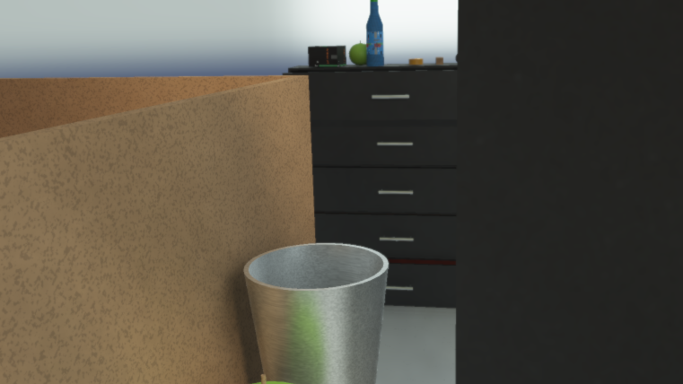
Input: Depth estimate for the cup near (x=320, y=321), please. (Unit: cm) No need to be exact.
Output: 40
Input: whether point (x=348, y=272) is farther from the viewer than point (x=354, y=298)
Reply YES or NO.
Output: YES
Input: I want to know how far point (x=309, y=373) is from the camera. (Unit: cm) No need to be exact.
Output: 41
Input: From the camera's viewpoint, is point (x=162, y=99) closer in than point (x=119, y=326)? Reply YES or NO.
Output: NO
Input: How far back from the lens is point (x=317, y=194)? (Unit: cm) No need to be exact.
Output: 253
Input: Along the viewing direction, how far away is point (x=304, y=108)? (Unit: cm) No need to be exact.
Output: 58
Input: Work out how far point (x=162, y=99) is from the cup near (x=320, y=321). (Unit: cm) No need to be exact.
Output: 30
